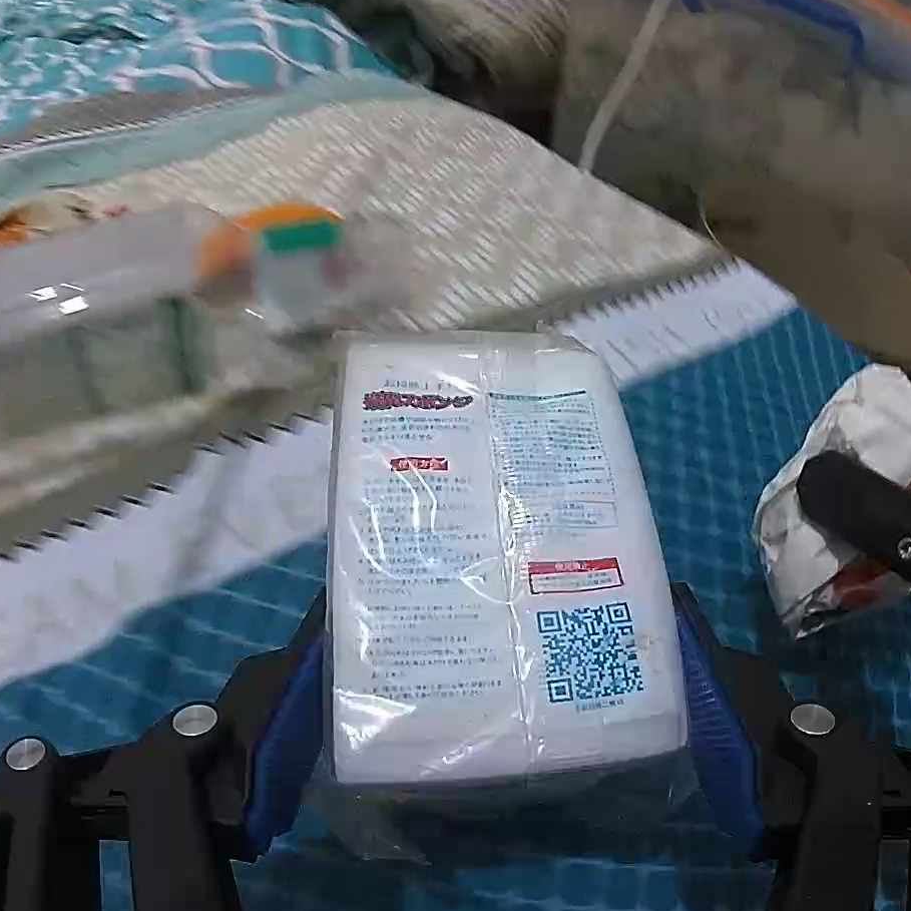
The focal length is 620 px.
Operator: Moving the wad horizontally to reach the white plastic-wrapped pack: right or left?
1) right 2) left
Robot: 2)
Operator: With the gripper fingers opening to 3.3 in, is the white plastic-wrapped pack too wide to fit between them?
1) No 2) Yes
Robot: 1)
